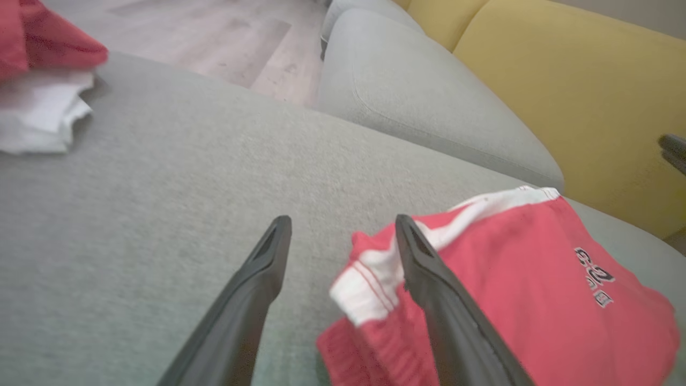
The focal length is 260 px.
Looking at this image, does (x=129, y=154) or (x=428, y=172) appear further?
(x=428, y=172)

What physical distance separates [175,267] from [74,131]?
12.6cm

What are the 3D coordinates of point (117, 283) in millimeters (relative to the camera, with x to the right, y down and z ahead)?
(-98, 35, 109)

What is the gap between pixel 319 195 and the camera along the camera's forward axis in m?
0.187

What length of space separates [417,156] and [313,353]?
0.239 meters

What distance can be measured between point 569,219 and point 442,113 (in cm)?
32.0

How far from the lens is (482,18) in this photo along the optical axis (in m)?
1.170

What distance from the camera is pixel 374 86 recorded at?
0.509 metres

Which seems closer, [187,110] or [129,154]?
[129,154]

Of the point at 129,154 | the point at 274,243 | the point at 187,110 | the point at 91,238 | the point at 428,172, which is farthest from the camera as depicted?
the point at 428,172

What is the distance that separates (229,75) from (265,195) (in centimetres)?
110.6

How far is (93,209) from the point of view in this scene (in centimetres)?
12.8

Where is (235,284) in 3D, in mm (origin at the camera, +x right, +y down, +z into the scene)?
(-29, 22, 69)

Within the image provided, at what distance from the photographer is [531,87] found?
0.809 m

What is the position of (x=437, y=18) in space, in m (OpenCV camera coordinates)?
(0.584, -1.154, 1.589)

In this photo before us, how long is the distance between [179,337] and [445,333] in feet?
0.336

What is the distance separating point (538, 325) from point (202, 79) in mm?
339

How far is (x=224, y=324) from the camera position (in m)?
0.059

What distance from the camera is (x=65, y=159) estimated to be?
5.62 inches

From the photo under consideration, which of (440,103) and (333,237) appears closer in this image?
(333,237)

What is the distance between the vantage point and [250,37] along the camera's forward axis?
142.0 cm

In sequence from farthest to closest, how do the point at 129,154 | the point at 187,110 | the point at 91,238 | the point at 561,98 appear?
the point at 561,98
the point at 187,110
the point at 129,154
the point at 91,238

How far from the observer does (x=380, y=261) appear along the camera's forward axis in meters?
0.100
